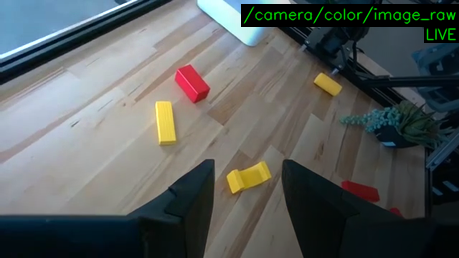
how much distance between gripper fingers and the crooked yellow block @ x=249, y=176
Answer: 268 millimetres
